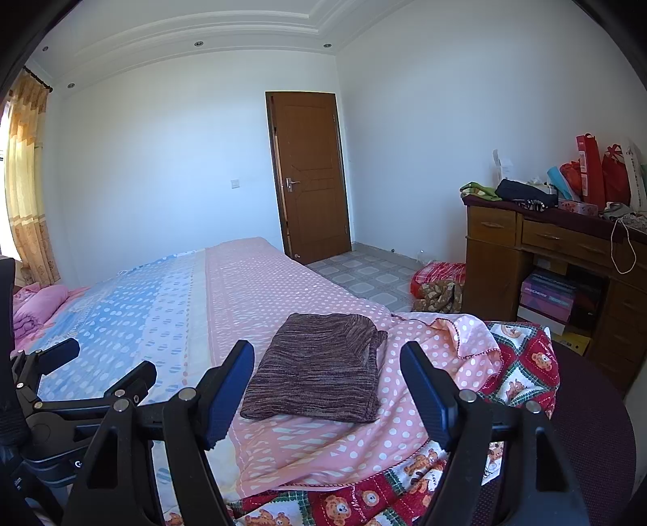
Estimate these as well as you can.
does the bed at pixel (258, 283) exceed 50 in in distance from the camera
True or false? False
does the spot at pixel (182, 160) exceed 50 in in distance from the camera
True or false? True
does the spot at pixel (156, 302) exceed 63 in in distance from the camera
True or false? False
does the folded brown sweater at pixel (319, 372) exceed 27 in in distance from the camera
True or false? False
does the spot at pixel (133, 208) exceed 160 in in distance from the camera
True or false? False
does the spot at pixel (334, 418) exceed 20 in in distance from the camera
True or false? False
